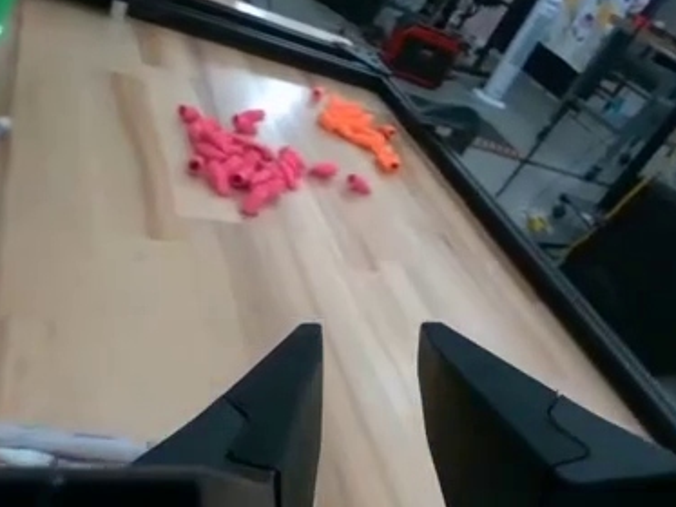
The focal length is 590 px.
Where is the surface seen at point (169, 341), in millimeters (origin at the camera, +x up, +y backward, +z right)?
(-40, -271, -78)

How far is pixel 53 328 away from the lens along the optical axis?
0.25 metres

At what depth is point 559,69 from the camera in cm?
421.1

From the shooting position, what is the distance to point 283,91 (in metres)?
0.58

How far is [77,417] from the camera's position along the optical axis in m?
0.22

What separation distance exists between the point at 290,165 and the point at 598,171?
11.911ft

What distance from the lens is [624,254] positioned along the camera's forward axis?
2182mm

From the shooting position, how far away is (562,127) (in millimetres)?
4003

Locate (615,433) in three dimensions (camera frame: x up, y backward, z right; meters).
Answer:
(-0.020, -0.066, 0.031)

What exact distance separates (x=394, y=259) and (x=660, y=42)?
3025mm

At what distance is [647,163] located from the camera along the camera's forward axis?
304.7cm

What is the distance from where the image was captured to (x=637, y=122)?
11.450ft

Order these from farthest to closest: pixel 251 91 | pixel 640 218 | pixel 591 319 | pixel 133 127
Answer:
pixel 640 218
pixel 251 91
pixel 591 319
pixel 133 127

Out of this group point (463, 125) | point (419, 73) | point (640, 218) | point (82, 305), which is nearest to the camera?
point (82, 305)

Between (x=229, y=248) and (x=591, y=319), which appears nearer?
(x=229, y=248)

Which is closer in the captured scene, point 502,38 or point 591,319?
point 591,319

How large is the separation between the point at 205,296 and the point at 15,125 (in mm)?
162

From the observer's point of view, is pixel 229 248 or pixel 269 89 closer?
pixel 229 248

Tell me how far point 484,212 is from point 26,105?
37.8cm

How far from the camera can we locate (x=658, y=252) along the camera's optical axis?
6.903 ft

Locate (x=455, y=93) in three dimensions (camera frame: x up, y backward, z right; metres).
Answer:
(1.031, -3.776, 0.754)

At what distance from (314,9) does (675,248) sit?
7.962 ft

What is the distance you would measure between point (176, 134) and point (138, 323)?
191 millimetres
